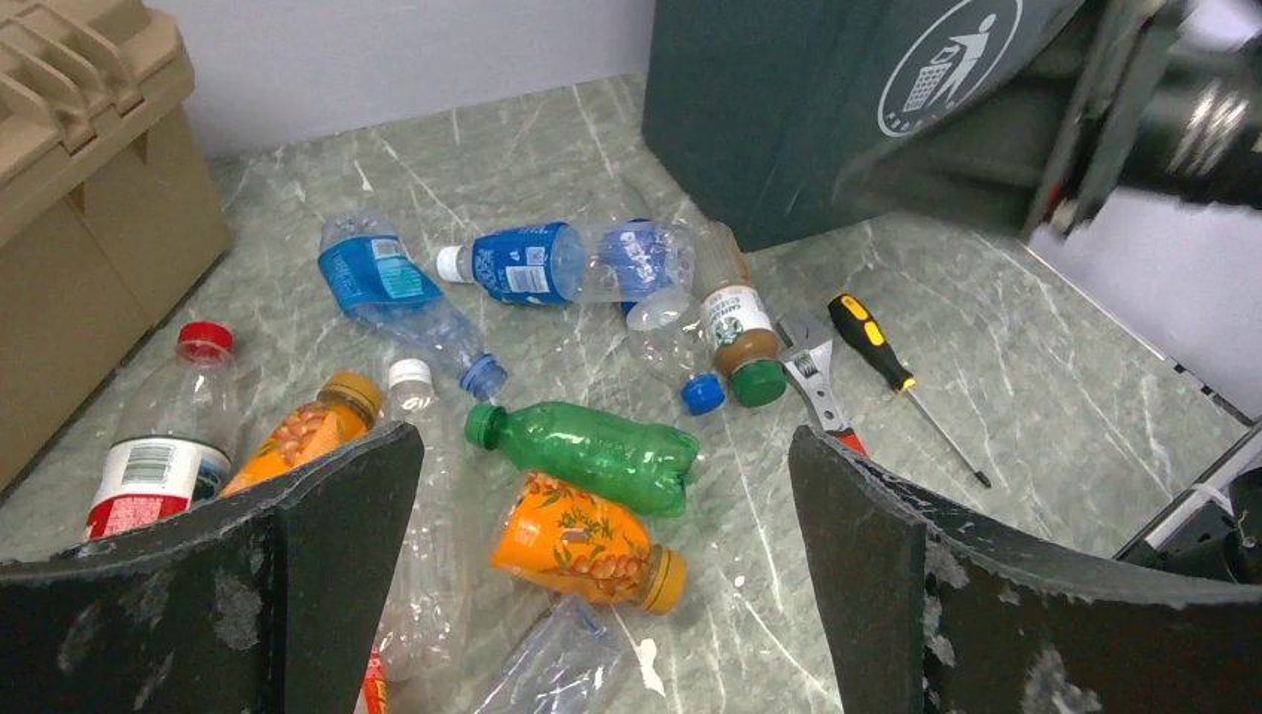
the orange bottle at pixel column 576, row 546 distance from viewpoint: 36.5 cm
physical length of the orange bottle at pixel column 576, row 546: 11.3 cm
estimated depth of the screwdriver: 55.9 cm
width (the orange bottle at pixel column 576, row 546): 5.5 cm
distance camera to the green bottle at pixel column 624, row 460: 41.2 cm
